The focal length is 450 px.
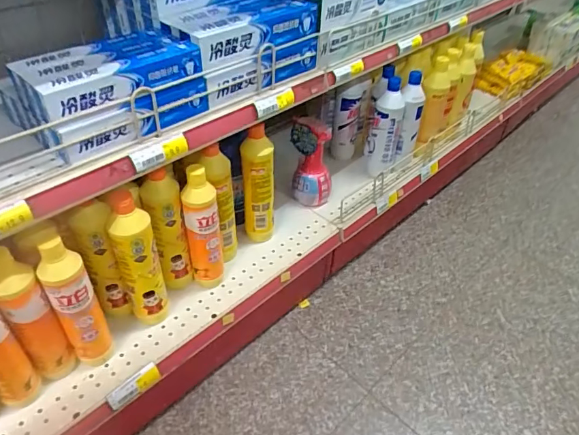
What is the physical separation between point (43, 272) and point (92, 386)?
21.1 centimetres

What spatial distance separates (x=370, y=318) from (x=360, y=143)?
43.7cm

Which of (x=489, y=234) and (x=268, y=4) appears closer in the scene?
(x=268, y=4)

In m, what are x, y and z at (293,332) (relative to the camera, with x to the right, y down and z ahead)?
(0.008, 0.246, 0.965)

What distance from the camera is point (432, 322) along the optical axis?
1.010m

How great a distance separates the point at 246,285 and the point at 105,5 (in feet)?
1.671

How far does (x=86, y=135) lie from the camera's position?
0.530m

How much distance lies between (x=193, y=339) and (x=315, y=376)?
11.35 inches

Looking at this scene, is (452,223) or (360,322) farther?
(452,223)

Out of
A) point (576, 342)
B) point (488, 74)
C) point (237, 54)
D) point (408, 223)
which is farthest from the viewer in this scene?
point (488, 74)

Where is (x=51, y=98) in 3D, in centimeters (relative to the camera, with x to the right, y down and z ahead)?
(-25.9, -12.9, 48.9)

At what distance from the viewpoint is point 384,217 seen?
3.486 feet

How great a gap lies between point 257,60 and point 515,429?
799 millimetres

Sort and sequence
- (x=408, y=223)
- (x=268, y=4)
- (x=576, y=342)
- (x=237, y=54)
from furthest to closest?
(x=408, y=223), (x=576, y=342), (x=268, y=4), (x=237, y=54)

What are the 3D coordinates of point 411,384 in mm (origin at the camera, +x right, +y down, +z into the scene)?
(241, 330, 892)

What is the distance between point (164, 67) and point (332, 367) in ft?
2.134

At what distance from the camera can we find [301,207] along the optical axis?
3.254 ft

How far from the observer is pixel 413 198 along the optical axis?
44.91 inches

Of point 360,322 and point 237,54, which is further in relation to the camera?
point 360,322

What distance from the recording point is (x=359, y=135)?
1.129 m

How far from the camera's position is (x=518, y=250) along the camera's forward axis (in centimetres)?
122.8

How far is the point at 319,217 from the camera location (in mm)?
968

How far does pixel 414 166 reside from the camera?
1.132 meters
